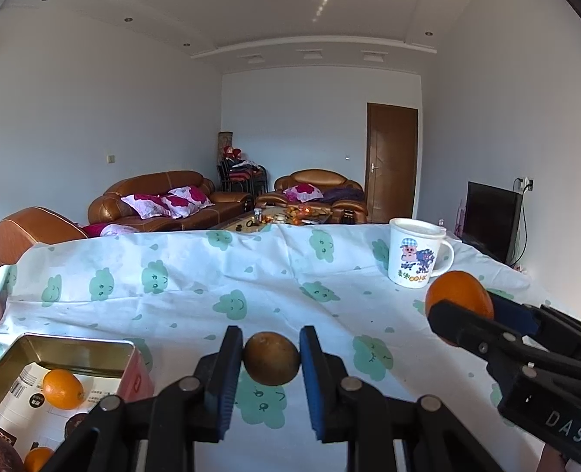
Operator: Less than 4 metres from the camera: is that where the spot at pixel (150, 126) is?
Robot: Yes.
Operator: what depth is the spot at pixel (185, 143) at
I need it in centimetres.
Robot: Somewhere near 365.5 centimetres.
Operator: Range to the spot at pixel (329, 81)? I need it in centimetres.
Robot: It's about 401.1 centimetres away.
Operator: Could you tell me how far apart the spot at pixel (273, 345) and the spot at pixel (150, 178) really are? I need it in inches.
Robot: Just about 126.7 inches.
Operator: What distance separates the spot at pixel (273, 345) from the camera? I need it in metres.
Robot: It's roughly 0.107 metres from the lens.
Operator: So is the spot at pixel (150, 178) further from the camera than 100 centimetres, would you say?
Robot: Yes.
